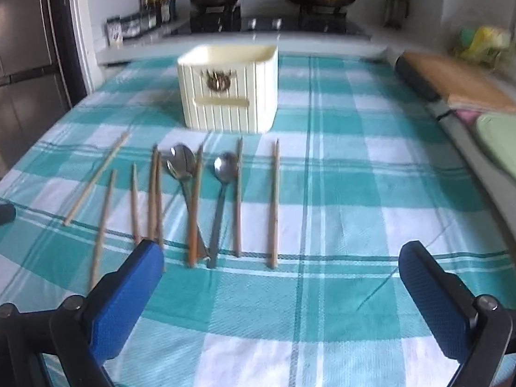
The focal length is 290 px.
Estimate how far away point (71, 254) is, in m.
0.269
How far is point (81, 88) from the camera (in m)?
0.873
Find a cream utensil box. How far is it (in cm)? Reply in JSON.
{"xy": [227, 83], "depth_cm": 44.3}
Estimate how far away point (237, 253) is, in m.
0.296
